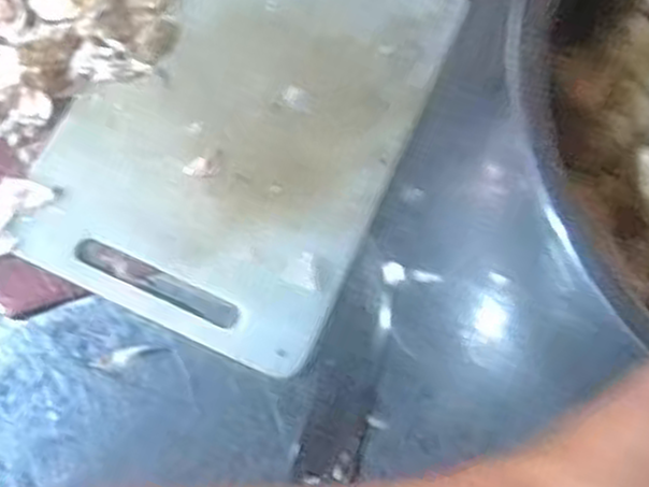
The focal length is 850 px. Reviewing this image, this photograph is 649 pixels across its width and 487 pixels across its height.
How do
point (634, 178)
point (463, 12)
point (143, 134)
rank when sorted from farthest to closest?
point (463, 12)
point (143, 134)
point (634, 178)

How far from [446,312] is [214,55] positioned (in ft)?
0.851

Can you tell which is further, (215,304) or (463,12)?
(463,12)

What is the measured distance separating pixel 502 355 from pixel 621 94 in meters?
0.194

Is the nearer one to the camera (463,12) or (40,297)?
(40,297)

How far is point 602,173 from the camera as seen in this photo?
0.564m

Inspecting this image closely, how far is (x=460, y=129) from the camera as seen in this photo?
2.157 feet

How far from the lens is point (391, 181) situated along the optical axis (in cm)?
63.3

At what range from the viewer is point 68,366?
57.7cm

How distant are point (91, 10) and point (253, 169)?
17.7cm

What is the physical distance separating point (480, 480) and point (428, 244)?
1.041ft

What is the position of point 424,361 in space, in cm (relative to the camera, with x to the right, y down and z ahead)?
(6.8, 8.2, 59.6)

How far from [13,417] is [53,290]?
0.295 feet

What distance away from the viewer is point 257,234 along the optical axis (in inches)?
23.87

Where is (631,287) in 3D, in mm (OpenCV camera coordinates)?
(187, 27, 539)

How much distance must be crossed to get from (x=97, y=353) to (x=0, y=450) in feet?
0.294

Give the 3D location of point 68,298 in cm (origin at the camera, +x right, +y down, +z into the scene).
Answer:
(-18.1, 3.9, 58.6)

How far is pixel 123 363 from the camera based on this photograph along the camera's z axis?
1.905ft

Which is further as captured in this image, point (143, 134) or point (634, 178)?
point (143, 134)

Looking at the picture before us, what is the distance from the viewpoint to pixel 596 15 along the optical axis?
603 mm

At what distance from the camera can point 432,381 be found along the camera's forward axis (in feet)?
1.939

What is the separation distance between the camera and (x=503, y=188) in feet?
2.107

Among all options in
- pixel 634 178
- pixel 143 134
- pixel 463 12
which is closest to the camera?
pixel 634 178
